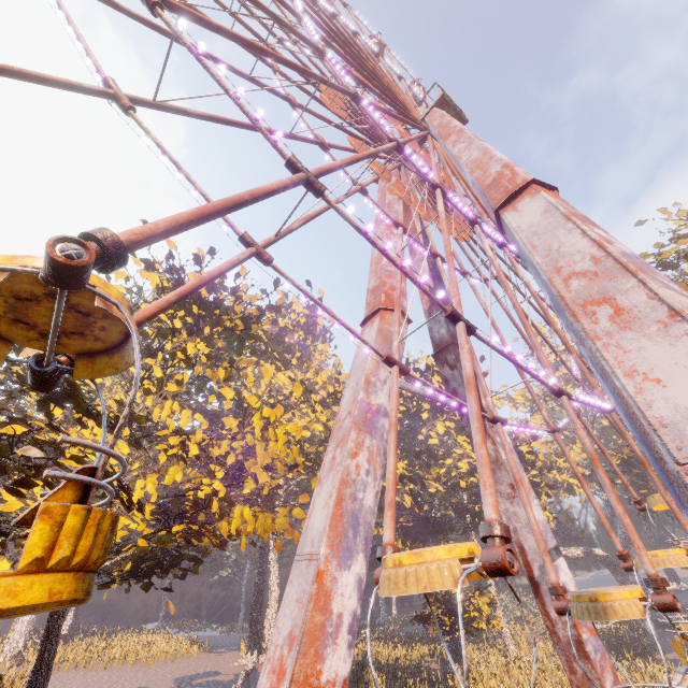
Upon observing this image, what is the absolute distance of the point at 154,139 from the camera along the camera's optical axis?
289 inches

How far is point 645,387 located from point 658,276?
2.17m

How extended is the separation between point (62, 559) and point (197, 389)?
49.5ft

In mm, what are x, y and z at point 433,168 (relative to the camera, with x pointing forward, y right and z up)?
(14695, 3835, 7508)

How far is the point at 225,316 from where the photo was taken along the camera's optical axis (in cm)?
1568

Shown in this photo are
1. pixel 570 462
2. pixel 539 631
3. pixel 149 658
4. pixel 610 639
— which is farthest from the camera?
pixel 539 631

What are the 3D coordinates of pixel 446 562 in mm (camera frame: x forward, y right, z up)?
(4258, 1271, -2708)

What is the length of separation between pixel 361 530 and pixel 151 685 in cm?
3000

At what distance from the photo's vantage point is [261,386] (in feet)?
136

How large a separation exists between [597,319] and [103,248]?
6.26 metres

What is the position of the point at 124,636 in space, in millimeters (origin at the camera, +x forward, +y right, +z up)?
(43688, -27919, -37203)

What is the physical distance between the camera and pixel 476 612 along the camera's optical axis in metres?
25.5

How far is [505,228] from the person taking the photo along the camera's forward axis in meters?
9.64

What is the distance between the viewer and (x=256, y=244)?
296 inches

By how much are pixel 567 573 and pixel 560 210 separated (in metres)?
12.5

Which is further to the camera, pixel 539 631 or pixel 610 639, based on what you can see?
pixel 539 631

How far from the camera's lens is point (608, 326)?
493 cm

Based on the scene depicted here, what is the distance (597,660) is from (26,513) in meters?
16.7

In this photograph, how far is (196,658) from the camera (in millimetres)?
33656

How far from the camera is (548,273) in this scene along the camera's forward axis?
21.6ft

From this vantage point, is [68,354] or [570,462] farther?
[570,462]

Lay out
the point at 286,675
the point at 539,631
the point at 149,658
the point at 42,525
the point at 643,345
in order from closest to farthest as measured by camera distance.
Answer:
the point at 42,525 → the point at 643,345 → the point at 286,675 → the point at 149,658 → the point at 539,631

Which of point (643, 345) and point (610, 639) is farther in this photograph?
point (610, 639)
